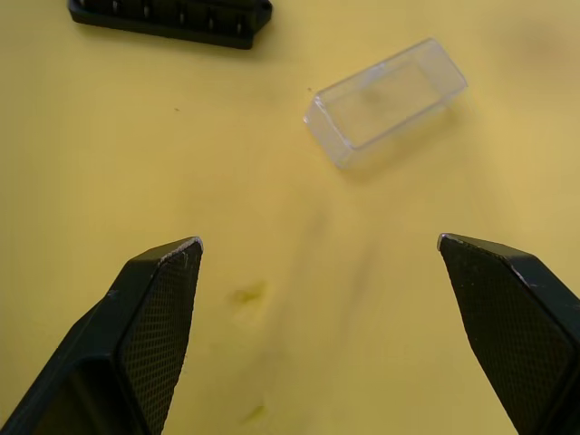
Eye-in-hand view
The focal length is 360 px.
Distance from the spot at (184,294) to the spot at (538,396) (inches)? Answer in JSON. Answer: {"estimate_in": 3.0}
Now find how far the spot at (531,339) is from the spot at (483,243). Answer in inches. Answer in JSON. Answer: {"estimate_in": 1.1}
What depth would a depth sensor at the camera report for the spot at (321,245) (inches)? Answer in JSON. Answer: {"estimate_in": 6.7}
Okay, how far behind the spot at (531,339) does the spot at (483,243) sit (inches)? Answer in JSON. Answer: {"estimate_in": 0.9}
